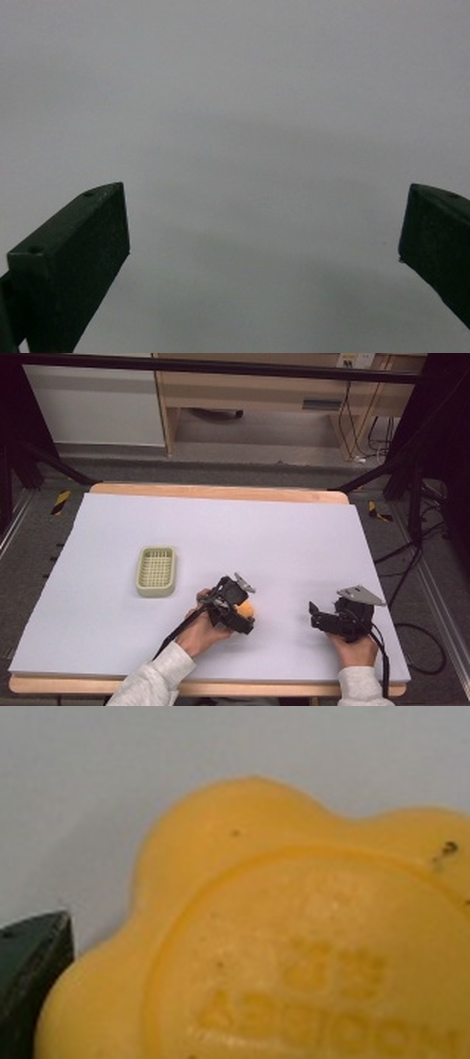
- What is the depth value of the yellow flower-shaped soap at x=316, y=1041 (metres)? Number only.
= 0.063
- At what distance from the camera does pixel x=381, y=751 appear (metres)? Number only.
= 0.119
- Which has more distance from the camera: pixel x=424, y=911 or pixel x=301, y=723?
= pixel x=301, y=723
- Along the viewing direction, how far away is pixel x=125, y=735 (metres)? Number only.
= 0.119
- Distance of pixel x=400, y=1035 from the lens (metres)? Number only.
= 0.063
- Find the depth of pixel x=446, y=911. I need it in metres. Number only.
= 0.067
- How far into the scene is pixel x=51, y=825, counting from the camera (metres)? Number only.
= 0.114
